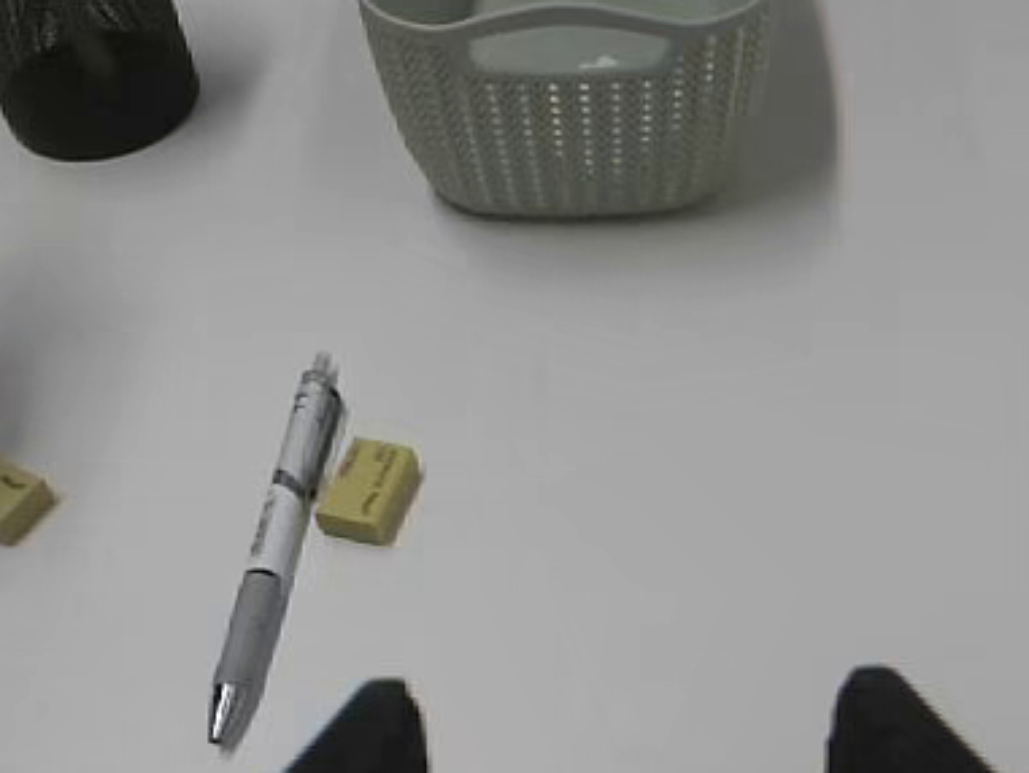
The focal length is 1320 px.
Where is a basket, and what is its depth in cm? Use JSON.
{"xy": [606, 114], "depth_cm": 44.7}
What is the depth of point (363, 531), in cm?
40.4
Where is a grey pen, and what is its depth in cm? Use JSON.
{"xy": [320, 412], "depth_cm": 43.0}
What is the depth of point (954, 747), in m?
0.103
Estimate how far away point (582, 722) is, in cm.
36.9
